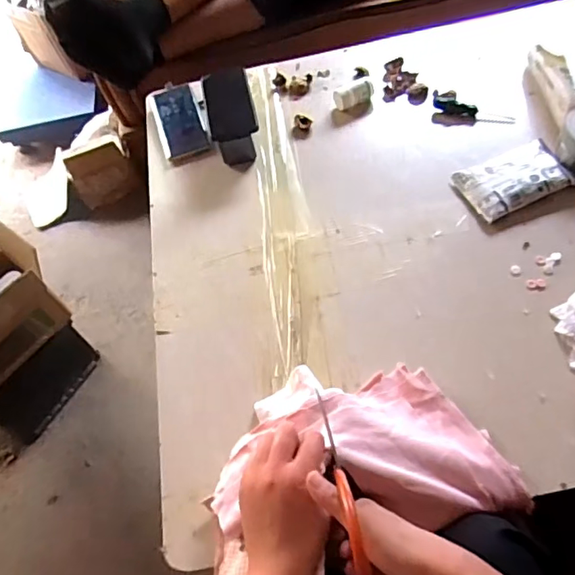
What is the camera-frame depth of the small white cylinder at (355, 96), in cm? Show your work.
Opposite edges: (334, 102), (373, 86)
Physical size across the line of sight ≈ 6.7 cm
Apparent size = √((373 - 334)² + (102 - 86)²) = 42 px
Focal length ≈ 540 px
Depth = focal length × physical size / apparent size = 540 × 6.7 / 42 = 86.1 cm
